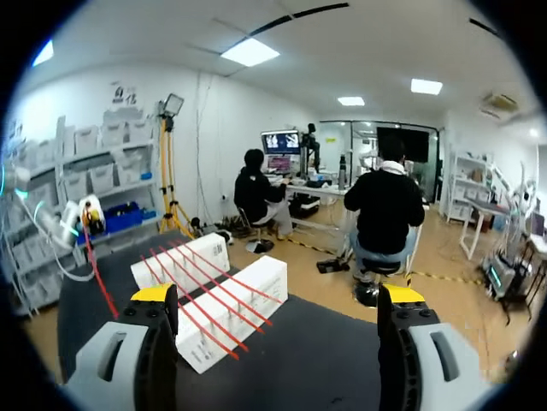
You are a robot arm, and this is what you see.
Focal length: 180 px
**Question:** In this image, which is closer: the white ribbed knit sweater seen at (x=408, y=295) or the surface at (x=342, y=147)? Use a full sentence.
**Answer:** I can't see the white ribbed knit sweater here.

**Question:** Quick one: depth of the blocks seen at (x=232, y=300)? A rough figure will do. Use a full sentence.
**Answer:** The blocks seen at (x=232, y=300) sits 1 foot from the camera.

